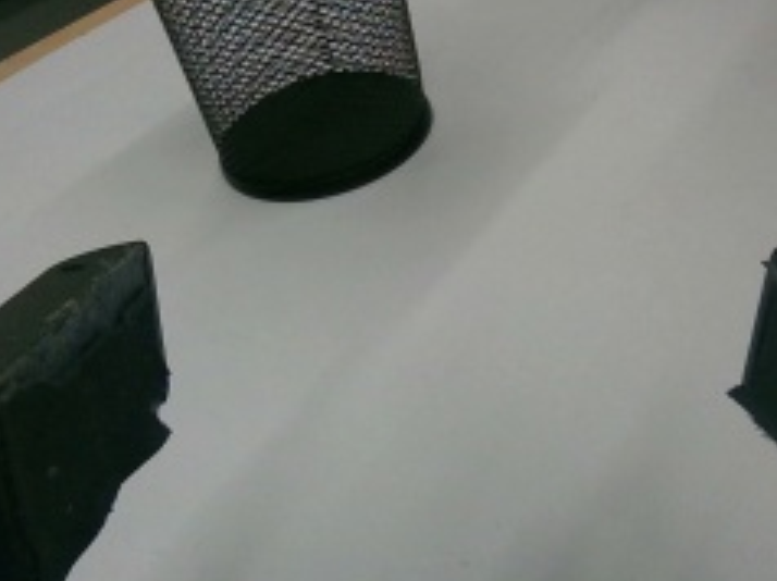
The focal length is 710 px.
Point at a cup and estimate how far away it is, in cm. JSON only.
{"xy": [295, 50], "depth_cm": 21.8}
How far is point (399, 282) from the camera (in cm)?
20.8
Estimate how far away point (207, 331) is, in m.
0.209
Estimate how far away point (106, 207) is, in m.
0.274
